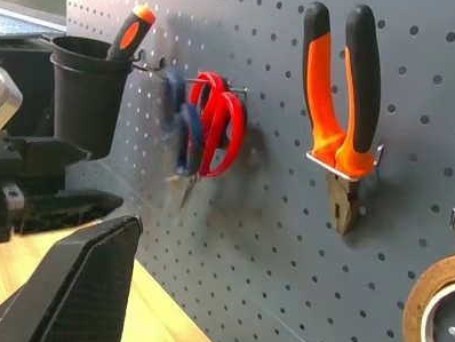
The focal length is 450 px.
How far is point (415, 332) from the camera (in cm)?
27.1
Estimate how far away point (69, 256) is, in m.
0.077
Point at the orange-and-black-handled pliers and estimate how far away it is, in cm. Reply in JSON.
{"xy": [138, 23], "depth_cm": 42.3}
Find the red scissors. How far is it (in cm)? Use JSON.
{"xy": [222, 110], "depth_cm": 36.7}
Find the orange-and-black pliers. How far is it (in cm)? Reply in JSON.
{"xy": [342, 152], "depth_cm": 26.0}
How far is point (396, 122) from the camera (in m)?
0.273
